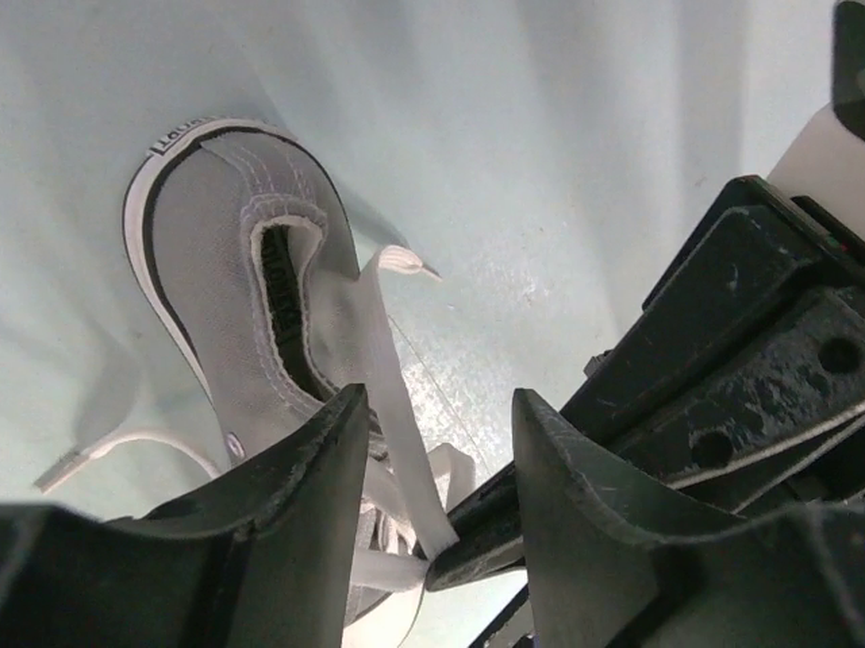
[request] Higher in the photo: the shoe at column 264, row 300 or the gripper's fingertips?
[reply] the shoe at column 264, row 300
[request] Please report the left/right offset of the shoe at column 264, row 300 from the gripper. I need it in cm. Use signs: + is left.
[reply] 4.2
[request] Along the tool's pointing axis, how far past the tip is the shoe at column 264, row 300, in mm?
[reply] 13
